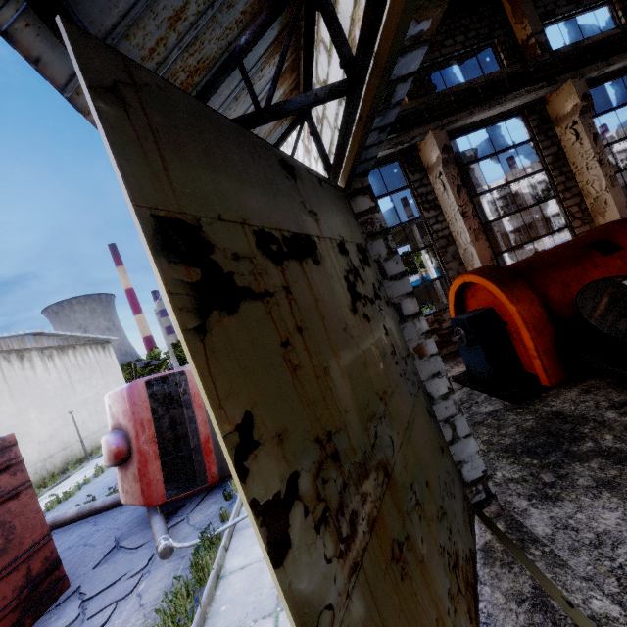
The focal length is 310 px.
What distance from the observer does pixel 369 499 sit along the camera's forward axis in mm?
1641

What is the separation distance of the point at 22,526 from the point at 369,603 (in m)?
7.28

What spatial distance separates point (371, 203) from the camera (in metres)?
3.53

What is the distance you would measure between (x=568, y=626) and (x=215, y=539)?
5051 millimetres

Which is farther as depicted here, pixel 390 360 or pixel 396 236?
pixel 396 236

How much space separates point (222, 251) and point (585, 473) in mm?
4467

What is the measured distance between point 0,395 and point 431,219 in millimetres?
22938

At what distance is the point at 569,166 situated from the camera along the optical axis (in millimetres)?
10336

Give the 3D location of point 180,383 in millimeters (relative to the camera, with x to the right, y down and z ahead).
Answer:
(-3320, 1752, 7840)

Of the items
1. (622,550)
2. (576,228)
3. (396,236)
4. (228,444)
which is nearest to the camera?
(228,444)

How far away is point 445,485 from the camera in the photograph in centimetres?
286

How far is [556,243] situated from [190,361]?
37382mm

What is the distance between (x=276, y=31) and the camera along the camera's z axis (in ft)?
7.88

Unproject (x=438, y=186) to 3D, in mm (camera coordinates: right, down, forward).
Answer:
(3907, -3968, 9805)

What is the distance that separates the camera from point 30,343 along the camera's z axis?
1998 cm

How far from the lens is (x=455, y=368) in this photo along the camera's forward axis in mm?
8383

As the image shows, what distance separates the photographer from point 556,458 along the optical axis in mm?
3848

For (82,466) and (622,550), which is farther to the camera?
(82,466)

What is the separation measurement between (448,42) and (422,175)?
4.58 metres

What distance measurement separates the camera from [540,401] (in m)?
5.20

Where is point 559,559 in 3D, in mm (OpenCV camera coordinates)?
(2066, 2066, 2629)

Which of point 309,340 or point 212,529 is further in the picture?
point 212,529

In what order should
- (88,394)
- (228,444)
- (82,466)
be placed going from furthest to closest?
(88,394) > (82,466) > (228,444)
